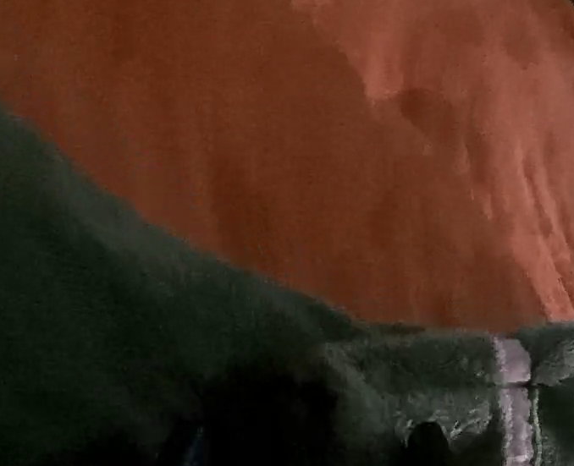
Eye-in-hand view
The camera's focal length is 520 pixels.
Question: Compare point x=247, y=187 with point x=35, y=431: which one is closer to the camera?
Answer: point x=35, y=431

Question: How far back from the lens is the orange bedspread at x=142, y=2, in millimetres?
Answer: 256

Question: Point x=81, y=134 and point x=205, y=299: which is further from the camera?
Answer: point x=81, y=134

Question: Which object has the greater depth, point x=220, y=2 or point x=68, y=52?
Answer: point x=220, y=2

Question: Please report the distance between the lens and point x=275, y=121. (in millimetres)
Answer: 257

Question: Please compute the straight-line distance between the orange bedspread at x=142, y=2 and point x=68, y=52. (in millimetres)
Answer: 59

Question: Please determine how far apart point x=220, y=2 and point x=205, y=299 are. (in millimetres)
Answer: 206

